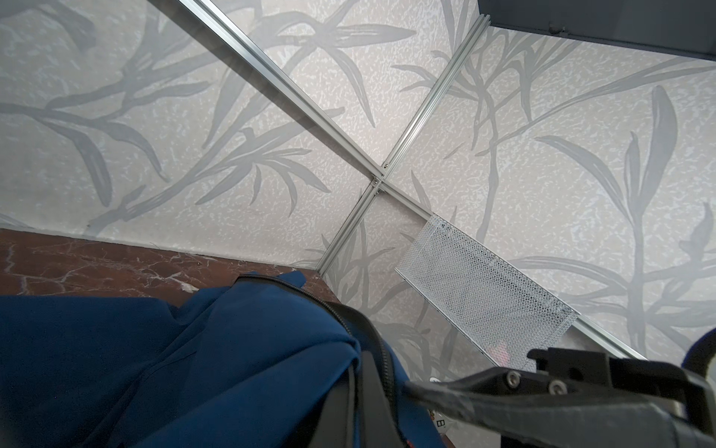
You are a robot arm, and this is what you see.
(1) depth of the point at (457, 111)
Reply in plain English.
Solution: Around 80.2 centimeters.
(2) I'd like the distance from the camera to the point at (399, 314). Reply in plain English.
Solution: It's roughly 76.1 centimeters from the lens.
(3) the point at (166, 359) further from lens than the point at (593, 50)
Yes or no?
Solution: No.
(4) Work out how far the point at (93, 92) is from the camera's viewpoint. Reply in plain English.
Solution: The point at (93, 92) sits about 35.7 centimeters away.
(5) Depth of the point at (302, 238) from the viewer? Reply in plain English.
Solution: Depth: 79.9 centimeters.
